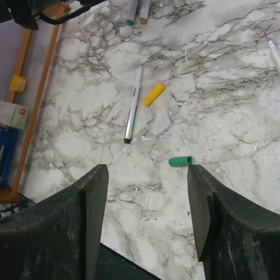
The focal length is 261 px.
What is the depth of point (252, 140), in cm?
28.9
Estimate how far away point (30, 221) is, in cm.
6.9
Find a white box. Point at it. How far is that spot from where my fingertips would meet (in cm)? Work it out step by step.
Where the fingertips would meet: pixel (148, 170), depth ≈ 14.9 cm
White box: pixel (12, 115), depth ≈ 62.1 cm
Forward = object depth - fingertip depth = 62.1 - 14.9 = 47.2 cm
Right of the fingertips ≈ -34.7 cm
Down from the fingertips ≈ -7.2 cm
Distance = sqrt(forward^2 + right^2 + down^2) = sqrt(47.2^2 + (-34.7)^2 + (-7.2)^2) = 59.0 cm
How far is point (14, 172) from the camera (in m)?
0.64
